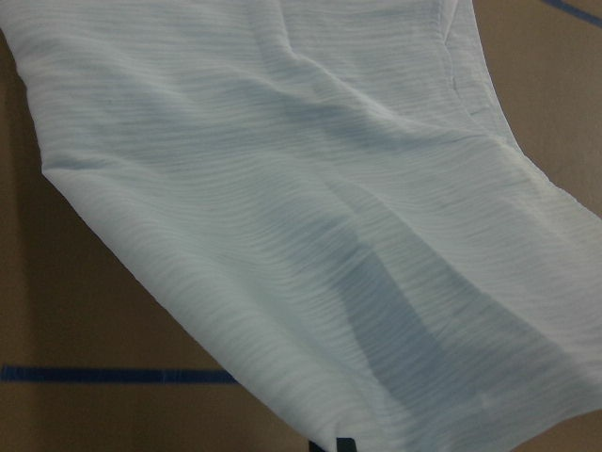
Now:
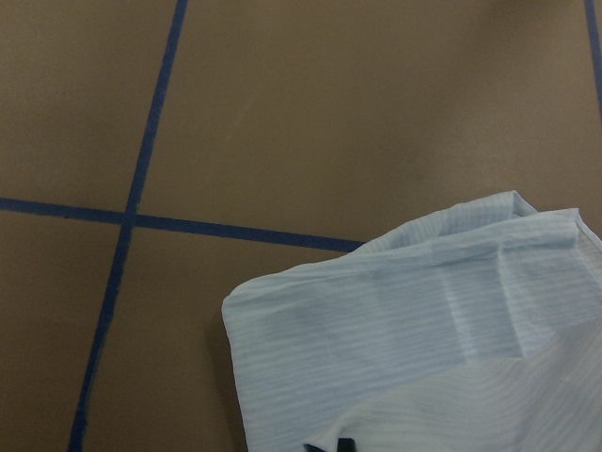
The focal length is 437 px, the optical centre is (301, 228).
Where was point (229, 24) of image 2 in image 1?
out of view
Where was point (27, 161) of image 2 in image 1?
out of view
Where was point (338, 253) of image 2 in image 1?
out of view
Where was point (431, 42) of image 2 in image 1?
out of view
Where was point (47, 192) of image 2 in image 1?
out of view
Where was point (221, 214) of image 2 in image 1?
out of view
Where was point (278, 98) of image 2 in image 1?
out of view
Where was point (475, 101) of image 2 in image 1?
out of view
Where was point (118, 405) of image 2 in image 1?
out of view
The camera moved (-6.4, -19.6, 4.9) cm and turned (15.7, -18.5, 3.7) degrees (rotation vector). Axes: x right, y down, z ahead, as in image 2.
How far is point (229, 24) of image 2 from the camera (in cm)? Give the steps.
Match in image 1: out of view, so can't triangulate
Depth ≈ 40.2 cm
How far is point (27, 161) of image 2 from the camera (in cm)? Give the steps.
Match in image 1: out of view, so can't triangulate
Depth ≈ 35.4 cm
